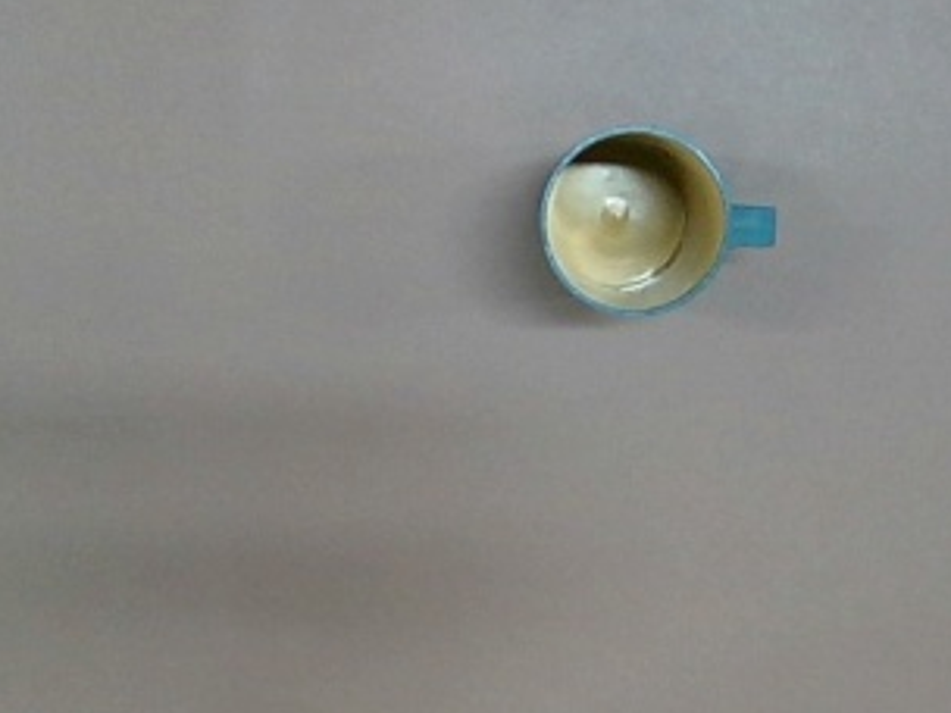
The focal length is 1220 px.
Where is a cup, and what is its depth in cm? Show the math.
Pixel: (639, 220)
Edges: (595, 136), (696, 291)
Size in pixels = sqrt((696 - 595)^2 + (291 - 136)^2) = 185 px
True size ≈ 9.1 cm
Distance from the camera = focal length * true size / size in pixels = 1220 * 9.1 / 185 = 60.0 cm
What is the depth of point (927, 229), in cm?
61.9
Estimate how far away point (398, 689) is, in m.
0.64
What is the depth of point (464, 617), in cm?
63.6
